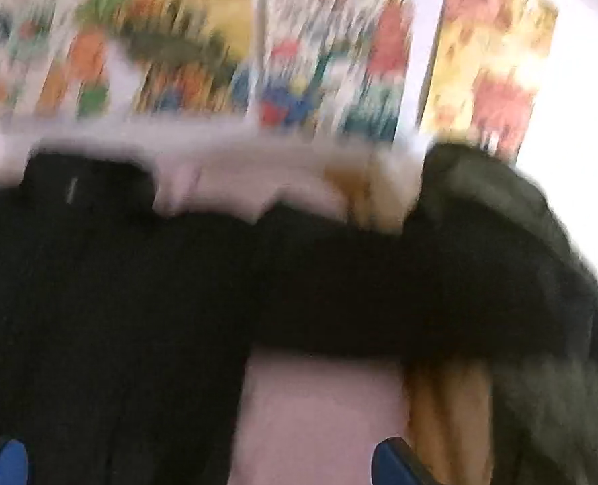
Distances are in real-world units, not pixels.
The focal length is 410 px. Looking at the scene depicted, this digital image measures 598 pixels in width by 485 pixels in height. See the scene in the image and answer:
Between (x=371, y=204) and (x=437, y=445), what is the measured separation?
42.8 cm

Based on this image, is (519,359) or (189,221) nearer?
(519,359)

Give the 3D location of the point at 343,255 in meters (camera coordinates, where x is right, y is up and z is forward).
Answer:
(0.053, -0.015, 0.491)

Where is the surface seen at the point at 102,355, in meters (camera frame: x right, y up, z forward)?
(-0.212, -0.121, 0.398)

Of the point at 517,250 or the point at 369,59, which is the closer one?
the point at 517,250

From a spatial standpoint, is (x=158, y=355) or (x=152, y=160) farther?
(x=152, y=160)

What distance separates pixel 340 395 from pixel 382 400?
5.0 centimetres

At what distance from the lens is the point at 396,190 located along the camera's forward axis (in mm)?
664

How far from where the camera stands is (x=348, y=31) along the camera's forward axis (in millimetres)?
707

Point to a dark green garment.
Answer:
(564, 363)

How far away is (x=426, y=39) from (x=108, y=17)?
592 mm

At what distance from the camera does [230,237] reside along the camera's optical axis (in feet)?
1.87

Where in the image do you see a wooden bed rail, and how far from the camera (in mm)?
(449,430), 376 mm

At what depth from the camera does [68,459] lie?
274mm

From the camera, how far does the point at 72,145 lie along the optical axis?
0.75 meters

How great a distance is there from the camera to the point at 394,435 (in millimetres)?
393

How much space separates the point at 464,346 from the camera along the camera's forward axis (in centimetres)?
40.6

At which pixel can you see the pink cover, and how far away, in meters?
[308,457], 0.356 meters

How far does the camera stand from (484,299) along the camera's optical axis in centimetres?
42.6

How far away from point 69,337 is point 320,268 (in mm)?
303
